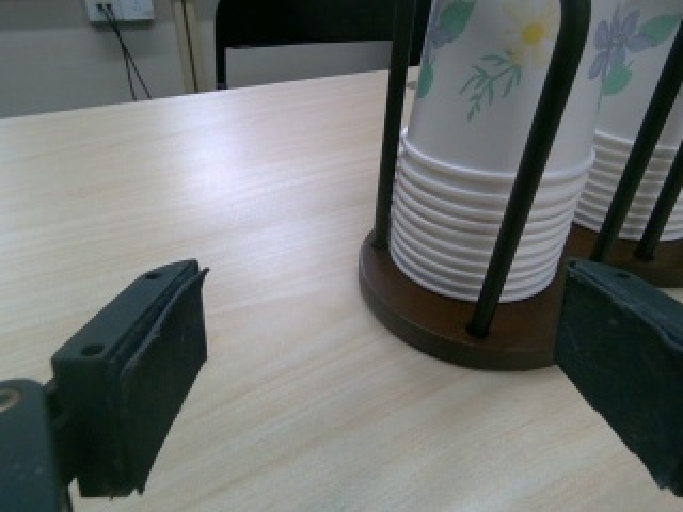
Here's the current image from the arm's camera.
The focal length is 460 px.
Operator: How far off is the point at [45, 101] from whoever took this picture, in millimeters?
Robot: Approximately 1243 mm.
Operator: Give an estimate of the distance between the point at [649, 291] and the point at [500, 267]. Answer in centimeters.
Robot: Straight line: 6.6 cm.
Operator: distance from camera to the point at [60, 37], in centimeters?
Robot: The depth is 118.9 cm.
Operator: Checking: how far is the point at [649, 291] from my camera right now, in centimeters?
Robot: Roughly 8.2 cm.
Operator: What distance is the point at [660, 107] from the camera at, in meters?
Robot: It's 0.154 m away.
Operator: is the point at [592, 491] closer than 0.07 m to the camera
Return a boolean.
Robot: False
